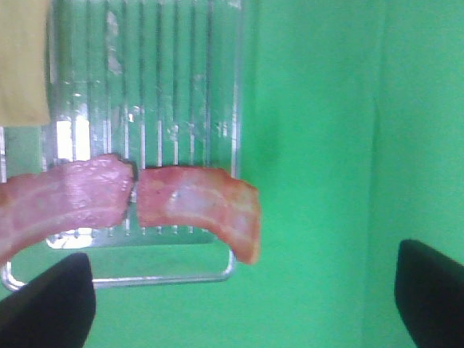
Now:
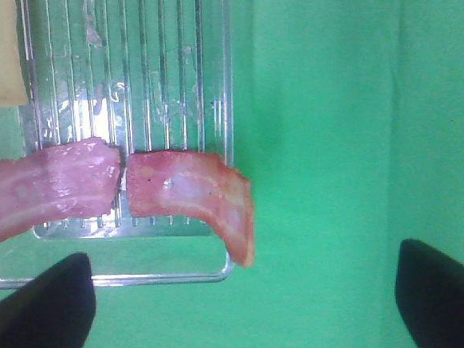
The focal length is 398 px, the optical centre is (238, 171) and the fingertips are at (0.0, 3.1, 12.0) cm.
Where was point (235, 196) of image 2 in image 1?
[243, 203]
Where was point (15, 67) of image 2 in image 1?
[41, 91]
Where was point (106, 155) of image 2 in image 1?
[120, 170]
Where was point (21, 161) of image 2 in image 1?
[41, 175]
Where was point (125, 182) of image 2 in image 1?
[136, 195]
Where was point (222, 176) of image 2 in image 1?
[228, 187]
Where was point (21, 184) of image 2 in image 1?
[41, 197]
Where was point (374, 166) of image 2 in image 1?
[357, 181]
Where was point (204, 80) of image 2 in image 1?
[211, 104]
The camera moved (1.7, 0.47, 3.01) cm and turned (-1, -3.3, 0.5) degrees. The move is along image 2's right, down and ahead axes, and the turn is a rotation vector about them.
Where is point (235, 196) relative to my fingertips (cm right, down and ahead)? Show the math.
Match in image 1: (243, 203)
Lens distortion: small
Without the rotation = (243, 203) rotated by (1, 3.3, -0.5) degrees = (266, 196)
Shift in x = 266 - 235 = 31 px
Pixels from centre = 266 - 238 = 28 px
Depth = (focal length × move right - pixels from centre × move ahead) / shift = (398 × 1.7 - 28 × 3.01) / 31 = (676.6 - 84.28) / 31 = 592.32 / 31 = 19.1 cm
Right of the camera = (x - centre x) × depth / focal length = (235 - 238) × 19.1 / 398 = -0.1 cm
Down from the camera = (y - centre y) × depth / focal length = (196 - 171) × 19.1 / 398 = 1.2 cm
Offset = (right, down, depth) - fingertips = (-0.1, 1.2, 19.1) - (0.0, 3.1, 12.0) = (-0.1, -1.9, 7.1) cm
Would the fingertips close on that exact spot? no
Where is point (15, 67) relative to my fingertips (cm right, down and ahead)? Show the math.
Match in image 1: (41, 91)
Lens distortion: small
Without the rotation = (41, 91) rotated by (1, 3.3, -0.5) degrees = (67, 88)
Shift in x = 67 - 15 = 52 px
Pixels from centre = 67 - 238 = -171 px
Depth = (focal length × move right - pixels from centre × move ahead) / shift = (398 × 1.7 - (-171) × 3.01) / 52 = (676.6 - (-514.71)) / 52 = 1191.31 / 52 = 22.9 cm
Right of the camera ≈ -12.7 cm
Down from the camera ≈ -5.9 cm
Offset = (right, down, depth) - fingertips = (-12.7, -5.9, 22.9) - (0.0, 3.1, 12.0) = (-12.7, -9.0, 10.9) cm
Would the fingertips close on that exact spot? no
